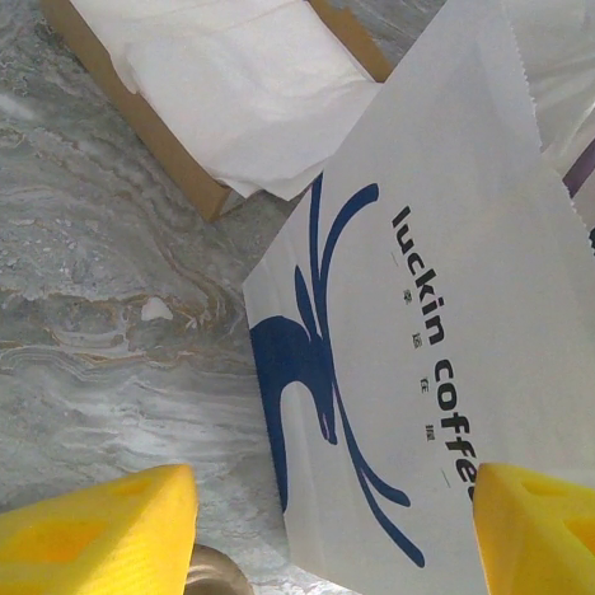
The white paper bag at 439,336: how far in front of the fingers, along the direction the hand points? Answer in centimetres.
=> 9.1 centimeters
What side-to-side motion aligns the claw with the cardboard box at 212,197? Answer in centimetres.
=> Left 8.8 centimeters
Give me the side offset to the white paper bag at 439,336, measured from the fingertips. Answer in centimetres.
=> Right 3.8 centimeters
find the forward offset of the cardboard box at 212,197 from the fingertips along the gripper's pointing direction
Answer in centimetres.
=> 29.2 centimeters
